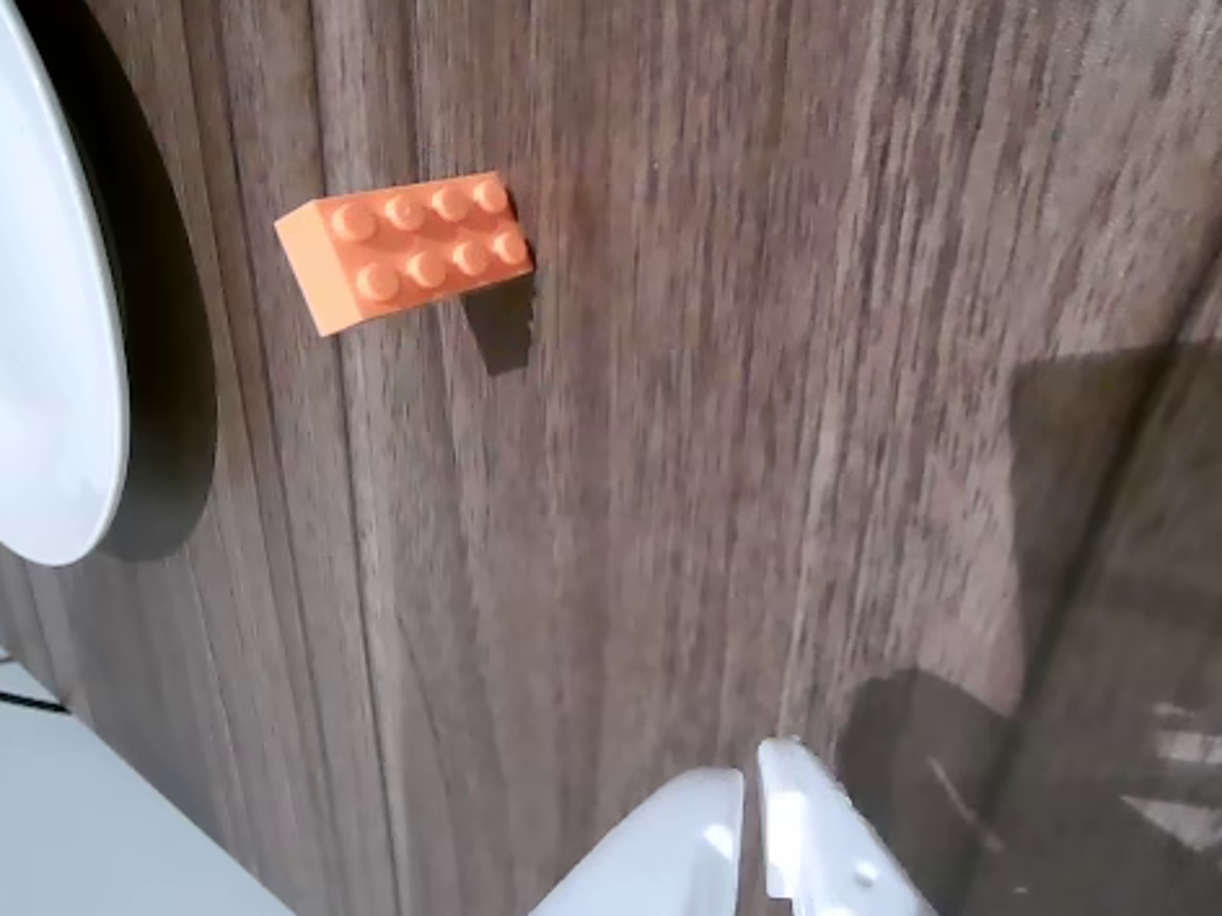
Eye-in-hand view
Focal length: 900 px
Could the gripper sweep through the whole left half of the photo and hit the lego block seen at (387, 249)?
yes
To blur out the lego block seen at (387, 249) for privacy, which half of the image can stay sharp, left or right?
right
